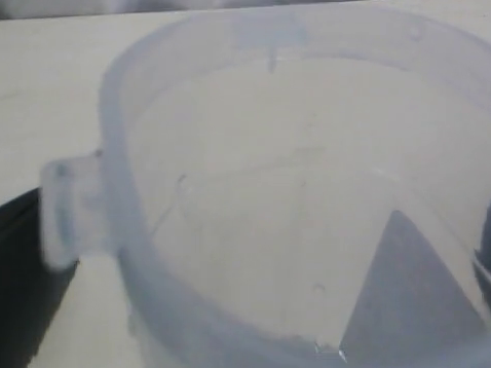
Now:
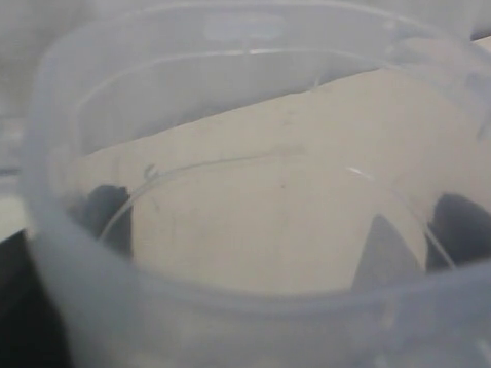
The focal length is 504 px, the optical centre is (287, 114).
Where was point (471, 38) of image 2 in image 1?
out of view
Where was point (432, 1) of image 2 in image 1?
out of view
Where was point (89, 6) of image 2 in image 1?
out of view
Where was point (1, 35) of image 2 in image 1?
out of view
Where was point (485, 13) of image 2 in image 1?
out of view
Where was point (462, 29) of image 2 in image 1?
out of view
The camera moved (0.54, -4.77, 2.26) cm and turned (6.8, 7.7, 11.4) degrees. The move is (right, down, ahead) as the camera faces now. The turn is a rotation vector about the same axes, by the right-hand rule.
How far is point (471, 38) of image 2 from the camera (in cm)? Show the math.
In image 1: out of view, so can't triangulate
Depth by eye ≈ 73.1 cm
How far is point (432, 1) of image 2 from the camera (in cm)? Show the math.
In image 1: out of view, so can't triangulate
Depth by eye ≈ 65.0 cm
